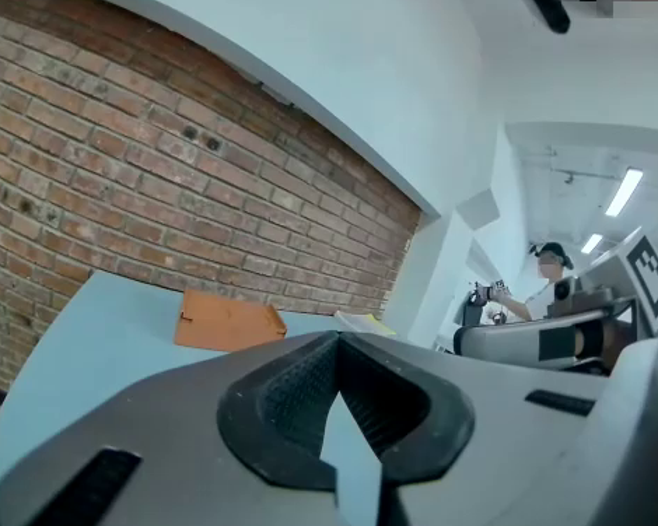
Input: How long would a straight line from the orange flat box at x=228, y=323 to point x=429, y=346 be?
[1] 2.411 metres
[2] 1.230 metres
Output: [2]
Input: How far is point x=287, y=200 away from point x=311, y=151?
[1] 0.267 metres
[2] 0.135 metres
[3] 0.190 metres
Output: [3]
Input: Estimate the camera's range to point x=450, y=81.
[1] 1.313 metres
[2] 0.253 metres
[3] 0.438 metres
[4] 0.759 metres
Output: [4]
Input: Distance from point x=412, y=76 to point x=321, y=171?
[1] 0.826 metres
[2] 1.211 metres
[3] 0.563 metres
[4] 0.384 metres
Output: [3]
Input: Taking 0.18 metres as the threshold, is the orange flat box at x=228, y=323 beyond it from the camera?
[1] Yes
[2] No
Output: [1]
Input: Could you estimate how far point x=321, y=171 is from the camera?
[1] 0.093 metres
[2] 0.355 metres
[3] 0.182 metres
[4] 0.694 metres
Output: [4]
